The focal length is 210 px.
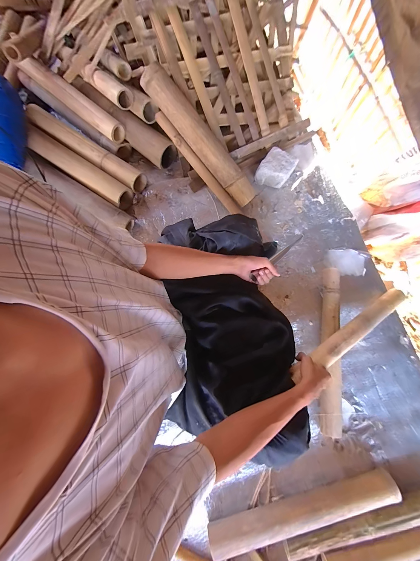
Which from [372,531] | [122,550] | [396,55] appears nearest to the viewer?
[122,550]

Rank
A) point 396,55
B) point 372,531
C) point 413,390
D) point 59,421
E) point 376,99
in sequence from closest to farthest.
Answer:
point 59,421 → point 372,531 → point 413,390 → point 396,55 → point 376,99

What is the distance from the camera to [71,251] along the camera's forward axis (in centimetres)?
23.2

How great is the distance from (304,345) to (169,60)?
3.622 ft

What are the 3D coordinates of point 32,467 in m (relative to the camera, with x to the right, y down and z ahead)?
(-0.121, 0.126, 0.151)

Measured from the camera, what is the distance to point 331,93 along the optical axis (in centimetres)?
155.0

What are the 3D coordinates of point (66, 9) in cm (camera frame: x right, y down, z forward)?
(-51.2, -97.4, 72.8)

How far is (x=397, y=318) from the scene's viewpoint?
29.80 inches

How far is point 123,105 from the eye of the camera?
719 millimetres

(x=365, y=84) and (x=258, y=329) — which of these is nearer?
(x=258, y=329)

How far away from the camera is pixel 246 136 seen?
0.820m

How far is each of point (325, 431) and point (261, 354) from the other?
35.8cm

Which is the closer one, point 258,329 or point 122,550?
point 122,550

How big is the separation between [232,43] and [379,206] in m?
1.104

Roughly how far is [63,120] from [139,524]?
1.187 metres

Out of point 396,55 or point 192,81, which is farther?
point 396,55

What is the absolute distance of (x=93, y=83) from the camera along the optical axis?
725 millimetres

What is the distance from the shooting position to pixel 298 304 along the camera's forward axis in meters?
0.764

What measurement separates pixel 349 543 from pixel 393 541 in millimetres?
109

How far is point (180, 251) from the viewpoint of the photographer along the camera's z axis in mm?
501

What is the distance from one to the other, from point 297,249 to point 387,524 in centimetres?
80.3

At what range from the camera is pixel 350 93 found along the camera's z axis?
4.552ft

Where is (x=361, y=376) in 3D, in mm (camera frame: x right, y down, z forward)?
(506, 313, 721)
